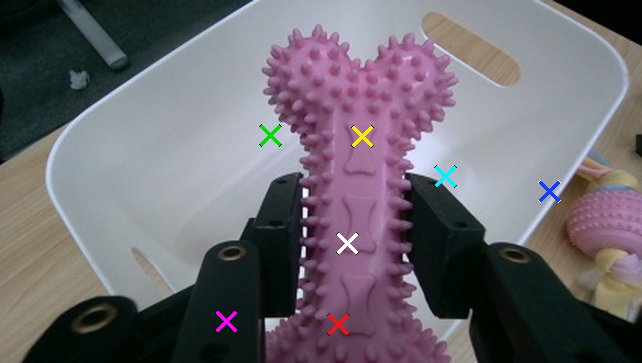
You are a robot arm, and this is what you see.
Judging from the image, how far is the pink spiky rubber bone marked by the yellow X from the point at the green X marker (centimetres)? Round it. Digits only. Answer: 22
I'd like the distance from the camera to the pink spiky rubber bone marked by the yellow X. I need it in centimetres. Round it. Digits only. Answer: 8
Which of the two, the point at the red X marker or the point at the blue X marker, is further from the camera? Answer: point at the blue X marker
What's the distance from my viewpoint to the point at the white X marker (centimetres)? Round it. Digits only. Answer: 7
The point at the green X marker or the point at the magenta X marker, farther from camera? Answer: point at the green X marker
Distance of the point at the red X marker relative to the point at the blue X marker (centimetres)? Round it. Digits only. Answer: 13
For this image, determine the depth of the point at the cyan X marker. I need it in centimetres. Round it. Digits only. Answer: 30
